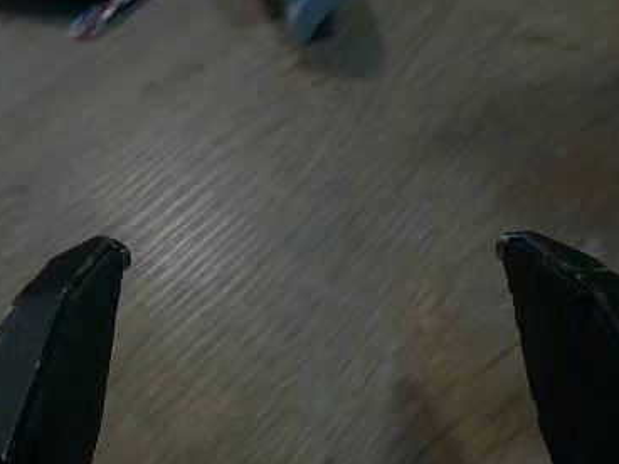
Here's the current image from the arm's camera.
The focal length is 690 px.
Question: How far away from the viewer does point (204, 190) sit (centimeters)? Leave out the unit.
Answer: 18.1

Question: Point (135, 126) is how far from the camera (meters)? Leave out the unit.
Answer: 0.202

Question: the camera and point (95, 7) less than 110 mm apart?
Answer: No.

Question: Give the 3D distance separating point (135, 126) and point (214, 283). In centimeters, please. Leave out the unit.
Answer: 6.7

